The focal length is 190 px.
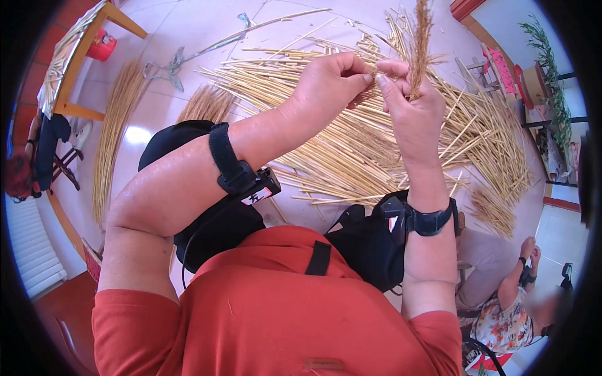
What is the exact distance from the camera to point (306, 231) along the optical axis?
0.38 meters

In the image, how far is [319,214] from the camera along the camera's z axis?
65.7 centimetres

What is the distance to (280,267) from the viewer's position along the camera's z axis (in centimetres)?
25.2

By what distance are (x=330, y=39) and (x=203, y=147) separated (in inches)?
27.88

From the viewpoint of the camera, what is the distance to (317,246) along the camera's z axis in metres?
0.32

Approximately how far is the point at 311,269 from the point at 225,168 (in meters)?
0.19

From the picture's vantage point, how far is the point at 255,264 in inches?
9.57

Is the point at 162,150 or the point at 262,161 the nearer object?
the point at 262,161

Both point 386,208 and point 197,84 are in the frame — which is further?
point 197,84

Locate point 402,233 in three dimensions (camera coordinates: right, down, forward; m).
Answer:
(0.147, 0.077, 0.243)

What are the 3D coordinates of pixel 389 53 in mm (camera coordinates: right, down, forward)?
(365, -518, 605)

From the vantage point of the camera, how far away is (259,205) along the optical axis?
0.66m

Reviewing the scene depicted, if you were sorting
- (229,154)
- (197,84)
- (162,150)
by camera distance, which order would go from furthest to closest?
1. (197,84)
2. (162,150)
3. (229,154)

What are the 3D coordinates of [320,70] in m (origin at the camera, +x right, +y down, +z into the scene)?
(0.020, -0.109, 0.169)

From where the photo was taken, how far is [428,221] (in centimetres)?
20.7

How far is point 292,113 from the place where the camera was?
6.96 inches

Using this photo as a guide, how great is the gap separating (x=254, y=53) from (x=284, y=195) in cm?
54.7

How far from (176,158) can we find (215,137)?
4.6 centimetres

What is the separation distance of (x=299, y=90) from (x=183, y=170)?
0.454 feet

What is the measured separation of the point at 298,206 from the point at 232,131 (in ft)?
1.65

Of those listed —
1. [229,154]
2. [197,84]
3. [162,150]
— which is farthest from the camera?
[197,84]

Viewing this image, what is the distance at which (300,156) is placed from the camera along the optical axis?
0.62 meters
